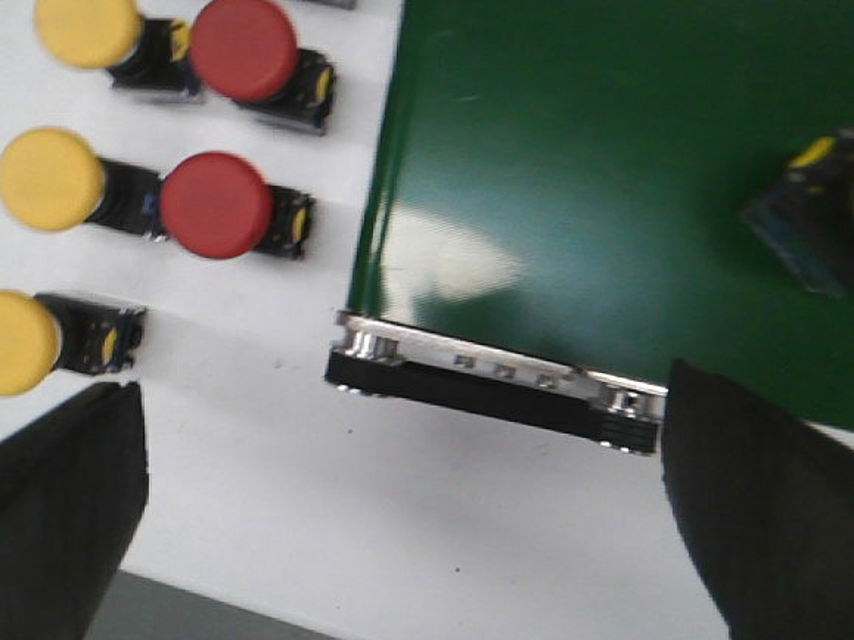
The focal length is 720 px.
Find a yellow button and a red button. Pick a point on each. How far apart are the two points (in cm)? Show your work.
Yellow button: pixel (6, 335), depth ~ 25.1 cm
Red button: pixel (216, 196), depth ~ 24.5 cm
Difference in the image plane ~ 8.7 cm
Depth difference = 25.1 - 24.5 = 0.6 cm
Straight-line distance = sqrt(difference in the image plane**2 + depth difference**2) = sqrt(8.7**2 + 0.6**2) = 8.7 cm
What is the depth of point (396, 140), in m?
0.246
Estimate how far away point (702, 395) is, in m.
0.094
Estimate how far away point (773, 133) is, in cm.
23.3
